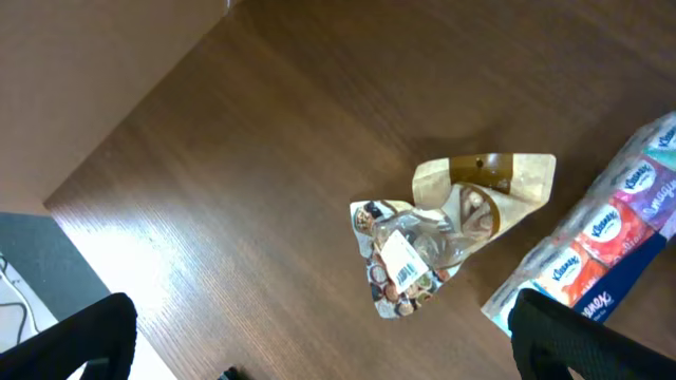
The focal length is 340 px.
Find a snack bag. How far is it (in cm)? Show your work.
Position in the image: (477, 191)
Edges: (367, 266), (555, 160)
Apparent size = √((555 - 367)² + (266 - 160)²) = 216 px
True size ≈ 20.5 cm
Distance from the camera = focal length × true size / apparent size = 340 × 20.5 / 216 = 32.3 cm
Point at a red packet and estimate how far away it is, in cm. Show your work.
Position in the image: (616, 231)
Edges: (592, 253), (634, 212)
Apparent size = √((634 - 592)² + (253 - 212)²) = 59 px
True size ≈ 5.4 cm
Distance from the camera = focal length × true size / apparent size = 340 × 5.4 / 59 = 31.1 cm
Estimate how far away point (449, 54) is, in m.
0.43
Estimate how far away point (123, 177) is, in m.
0.47
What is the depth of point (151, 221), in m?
0.45
